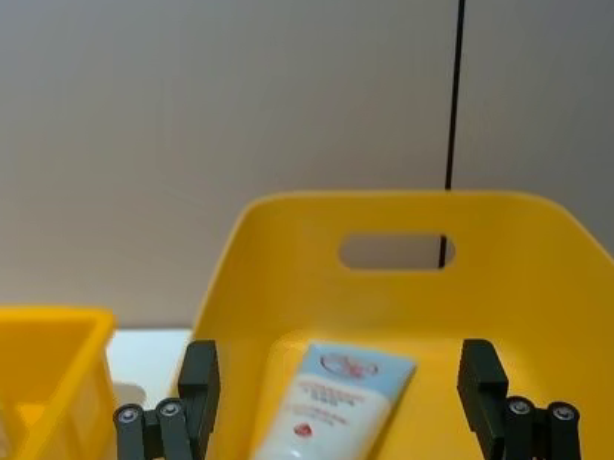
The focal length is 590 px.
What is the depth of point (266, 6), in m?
0.35
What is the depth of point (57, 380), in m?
0.37
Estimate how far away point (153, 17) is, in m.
0.36
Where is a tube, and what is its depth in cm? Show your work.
Position in the image: (325, 413)
Edges: (281, 404), (371, 451)
Apparent size = sqrt((371 - 281)^2 + (451 - 404)^2) = 102 px
Real size ≈ 5.7 cm
Distance = focal length * real size / apparent size = 590 * 5.7 / 102 = 33.0 cm
